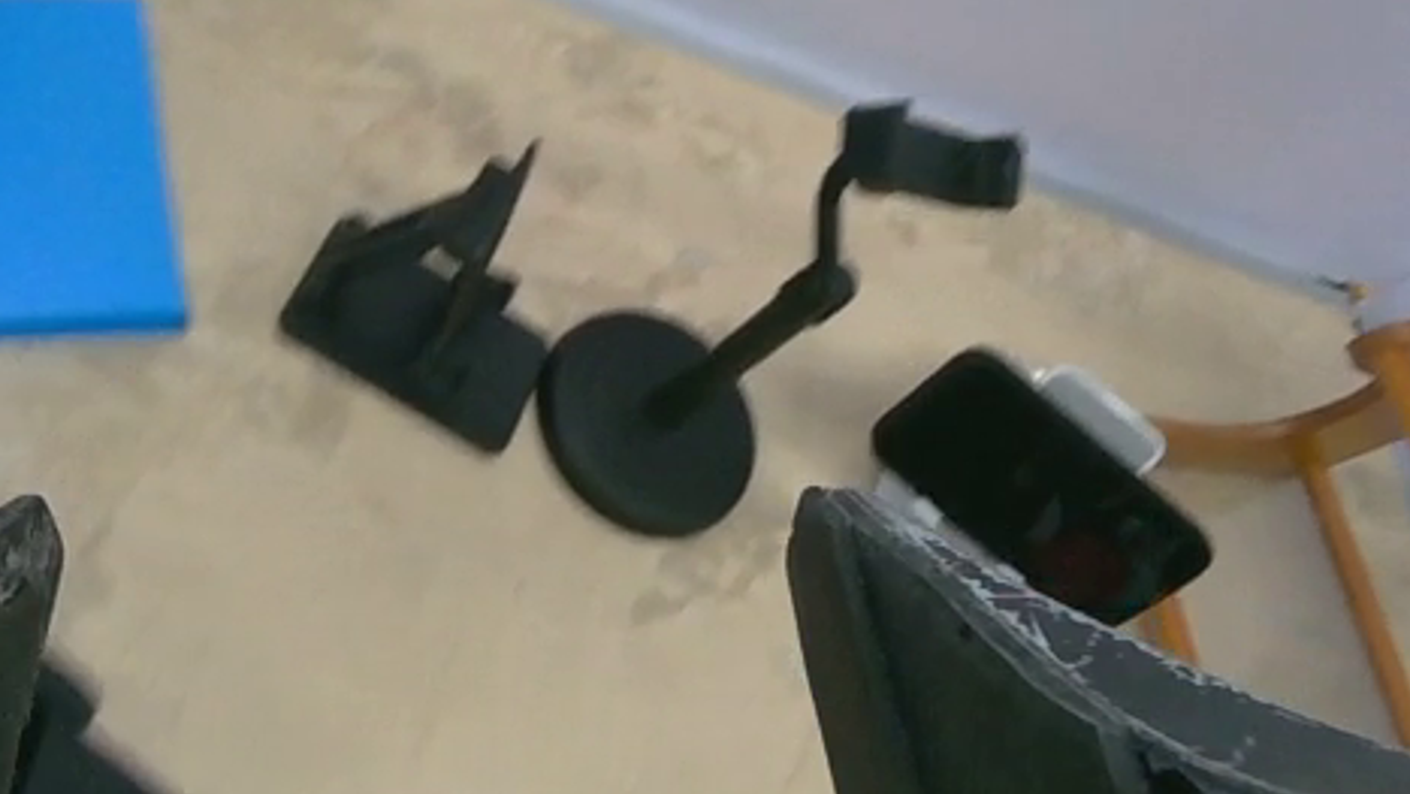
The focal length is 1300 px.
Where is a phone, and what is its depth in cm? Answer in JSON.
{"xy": [1037, 490], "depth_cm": 58.2}
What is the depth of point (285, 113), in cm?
61.0
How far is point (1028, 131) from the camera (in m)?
0.833
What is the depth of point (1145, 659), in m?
0.098
